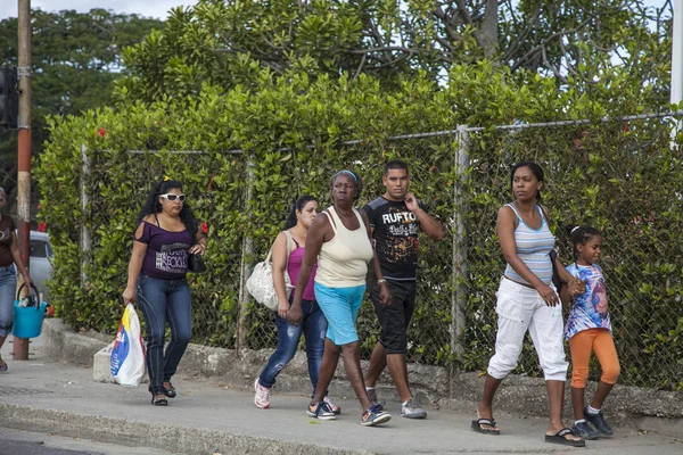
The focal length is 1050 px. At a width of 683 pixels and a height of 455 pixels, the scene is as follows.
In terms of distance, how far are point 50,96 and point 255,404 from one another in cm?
3407

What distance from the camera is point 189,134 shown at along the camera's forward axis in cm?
1022

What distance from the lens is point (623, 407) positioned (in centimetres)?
723

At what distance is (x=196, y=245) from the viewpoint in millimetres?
8500

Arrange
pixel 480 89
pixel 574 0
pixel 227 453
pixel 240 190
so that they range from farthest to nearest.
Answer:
1. pixel 574 0
2. pixel 240 190
3. pixel 480 89
4. pixel 227 453

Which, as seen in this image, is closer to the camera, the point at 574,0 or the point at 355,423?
the point at 355,423

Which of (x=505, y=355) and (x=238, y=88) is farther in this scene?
(x=238, y=88)

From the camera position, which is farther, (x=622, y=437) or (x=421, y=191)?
(x=421, y=191)

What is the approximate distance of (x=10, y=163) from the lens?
1598 inches

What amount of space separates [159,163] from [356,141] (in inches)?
105

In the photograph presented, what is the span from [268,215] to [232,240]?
488mm

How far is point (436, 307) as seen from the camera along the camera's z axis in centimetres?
835

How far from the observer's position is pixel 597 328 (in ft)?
22.9

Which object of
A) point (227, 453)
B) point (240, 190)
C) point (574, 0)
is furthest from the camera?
point (574, 0)

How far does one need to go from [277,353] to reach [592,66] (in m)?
3.33

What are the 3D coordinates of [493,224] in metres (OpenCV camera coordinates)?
(1.15, -0.02, 7.96)

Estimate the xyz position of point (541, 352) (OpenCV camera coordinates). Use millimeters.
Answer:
(1303, 813, 6879)

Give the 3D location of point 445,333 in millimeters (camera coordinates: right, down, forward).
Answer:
(823, 841, 8336)

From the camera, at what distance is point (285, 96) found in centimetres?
948

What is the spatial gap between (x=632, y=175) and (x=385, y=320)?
2.04m

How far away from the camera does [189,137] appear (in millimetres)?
10250

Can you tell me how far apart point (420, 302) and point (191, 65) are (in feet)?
26.4

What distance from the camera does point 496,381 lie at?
7.07m
